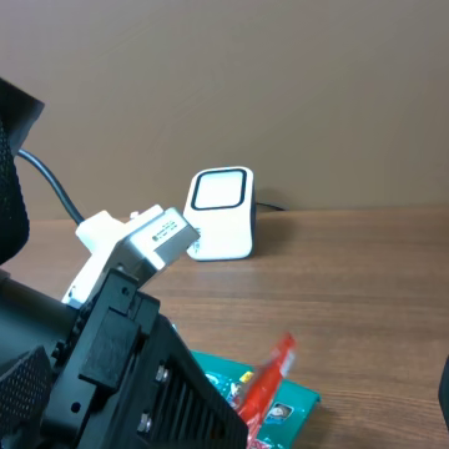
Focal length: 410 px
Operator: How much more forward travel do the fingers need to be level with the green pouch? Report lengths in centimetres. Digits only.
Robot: 13.9
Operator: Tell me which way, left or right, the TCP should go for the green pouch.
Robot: right
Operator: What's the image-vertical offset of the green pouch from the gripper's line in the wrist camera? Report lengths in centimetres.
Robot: down 16.5
